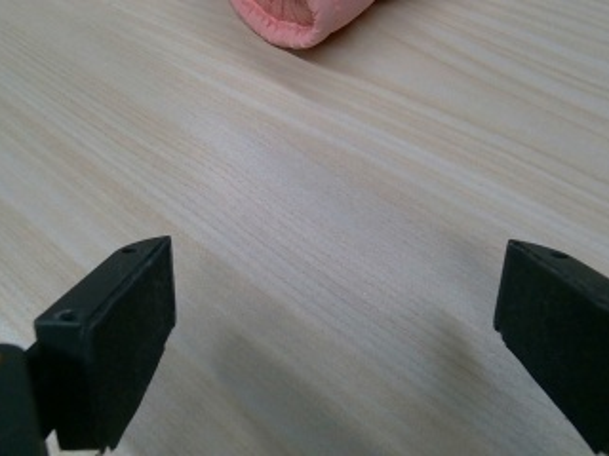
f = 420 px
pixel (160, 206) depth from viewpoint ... 13 cm.
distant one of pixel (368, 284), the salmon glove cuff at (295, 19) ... The salmon glove cuff at (295, 19).
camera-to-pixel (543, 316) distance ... 8 cm.
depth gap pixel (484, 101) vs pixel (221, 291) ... 3 cm.
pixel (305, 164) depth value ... 14 cm.
